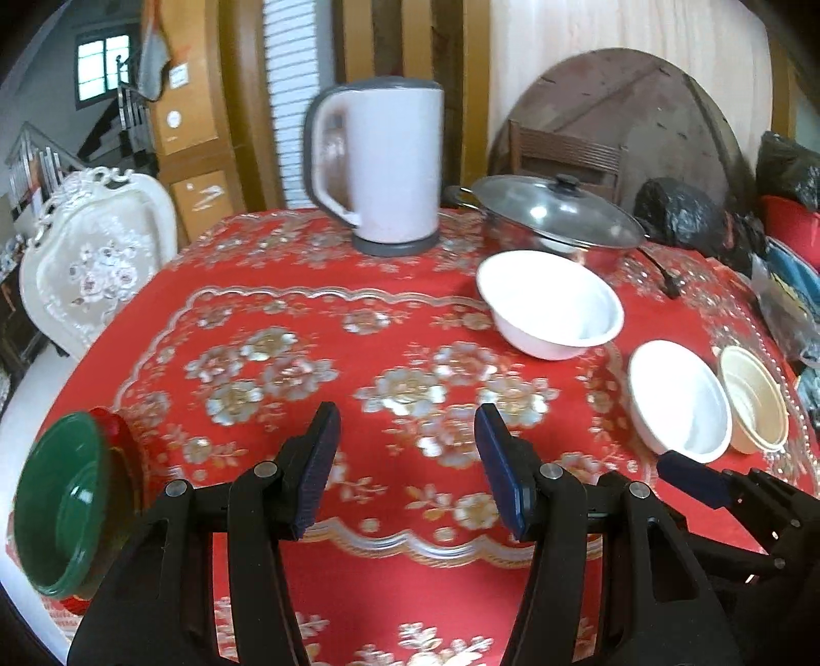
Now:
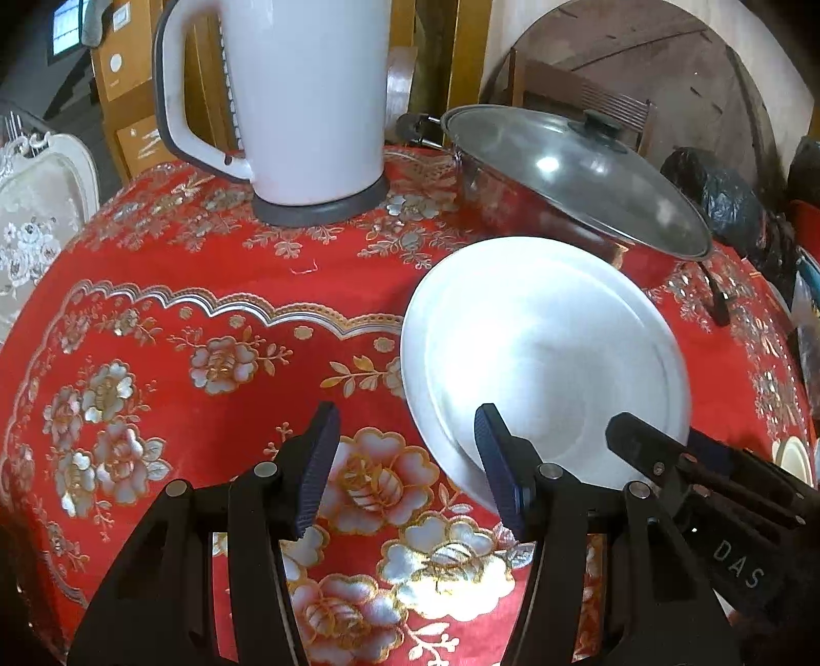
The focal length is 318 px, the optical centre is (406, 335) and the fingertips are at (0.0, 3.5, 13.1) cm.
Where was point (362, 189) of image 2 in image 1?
[426, 235]
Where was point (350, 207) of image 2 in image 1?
[419, 246]
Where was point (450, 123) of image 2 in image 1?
[477, 192]
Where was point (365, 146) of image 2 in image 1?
[429, 207]
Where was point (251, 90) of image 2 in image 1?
[365, 168]
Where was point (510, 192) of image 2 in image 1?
[516, 230]
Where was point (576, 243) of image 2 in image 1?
[556, 252]
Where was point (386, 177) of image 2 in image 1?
[439, 227]
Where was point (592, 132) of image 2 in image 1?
[561, 189]
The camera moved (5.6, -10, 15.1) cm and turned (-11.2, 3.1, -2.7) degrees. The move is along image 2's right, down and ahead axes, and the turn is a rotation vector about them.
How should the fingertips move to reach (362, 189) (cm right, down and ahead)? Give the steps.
In image 1: (426, 235)
Lens distortion: too large to triangulate
Depth ≈ 25.4 cm
Right of the camera ≈ -3.8 cm
Down from the camera ≈ -12.7 cm
From the fingertips = (right, down, depth) − fingertips = (-3.8, -12.7, 25.4) − (0.0, 3.5, 13.1) = (-3.8, -16.2, 12.3) cm
Would the fingertips close on that exact spot? no
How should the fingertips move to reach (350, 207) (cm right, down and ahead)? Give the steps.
In image 1: (419, 246)
Lens distortion: too large to triangulate
Depth ≈ 25.4 cm
Right of the camera ≈ -4.8 cm
Down from the camera ≈ -11.1 cm
From the fingertips = (right, down, depth) − fingertips = (-4.8, -11.1, 25.4) − (0.0, 3.5, 13.1) = (-4.8, -14.6, 12.3) cm
Would the fingertips close on that exact spot? no
